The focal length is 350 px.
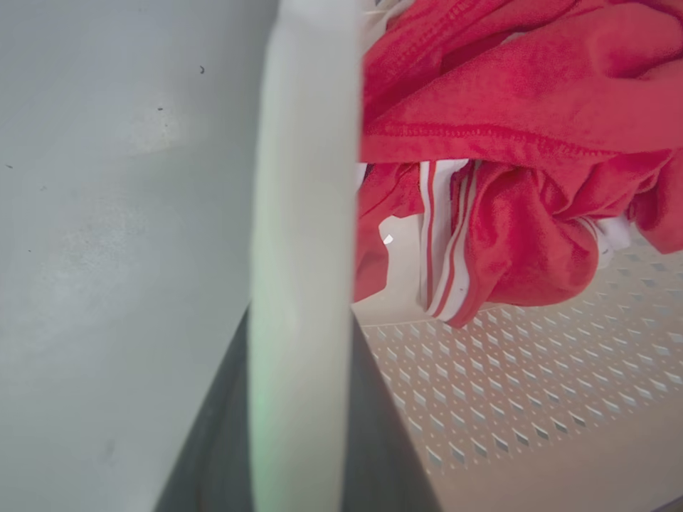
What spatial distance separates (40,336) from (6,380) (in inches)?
1.59

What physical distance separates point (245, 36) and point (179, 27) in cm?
3.5

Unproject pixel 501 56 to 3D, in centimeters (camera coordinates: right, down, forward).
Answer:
(6.9, -8.7, 15.3)

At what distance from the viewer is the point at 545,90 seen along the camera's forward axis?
0.153 m

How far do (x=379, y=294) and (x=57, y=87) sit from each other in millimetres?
230

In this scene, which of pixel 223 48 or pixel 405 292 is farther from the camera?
pixel 405 292

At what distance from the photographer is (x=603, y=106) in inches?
6.07

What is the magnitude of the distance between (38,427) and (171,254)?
169 mm

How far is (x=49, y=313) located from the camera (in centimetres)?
20.0

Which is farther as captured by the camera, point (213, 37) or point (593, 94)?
point (213, 37)

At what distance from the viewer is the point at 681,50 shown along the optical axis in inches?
6.18

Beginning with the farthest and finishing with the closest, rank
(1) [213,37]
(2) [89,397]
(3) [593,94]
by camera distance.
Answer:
(2) [89,397] > (1) [213,37] > (3) [593,94]

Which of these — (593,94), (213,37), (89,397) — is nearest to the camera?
(593,94)

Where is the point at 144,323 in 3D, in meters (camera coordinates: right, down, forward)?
(-0.134, 0.046, 0.226)

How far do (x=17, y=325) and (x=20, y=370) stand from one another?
36mm

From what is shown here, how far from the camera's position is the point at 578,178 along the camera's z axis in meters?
0.177

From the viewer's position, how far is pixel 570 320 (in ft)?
0.883

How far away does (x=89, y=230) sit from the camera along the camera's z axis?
20.0cm

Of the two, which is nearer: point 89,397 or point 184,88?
point 184,88

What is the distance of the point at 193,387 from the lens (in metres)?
0.252

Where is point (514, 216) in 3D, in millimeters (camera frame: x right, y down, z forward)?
(96, -22, 203)

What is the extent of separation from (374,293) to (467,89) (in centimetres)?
13.4

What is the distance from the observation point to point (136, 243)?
21.2cm
